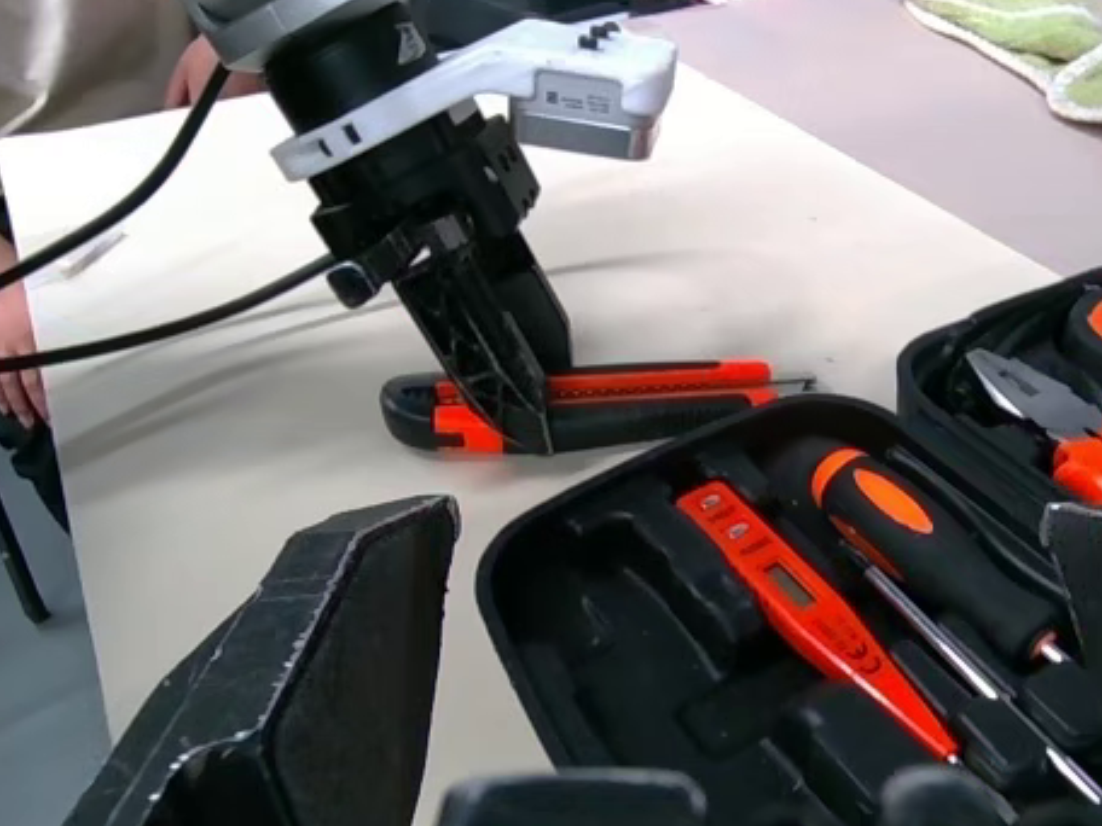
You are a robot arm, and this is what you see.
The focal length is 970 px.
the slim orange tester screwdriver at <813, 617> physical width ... 1.8 centimeters
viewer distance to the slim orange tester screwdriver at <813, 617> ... 24.4 centimeters
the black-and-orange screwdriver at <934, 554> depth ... 25.6 centimeters
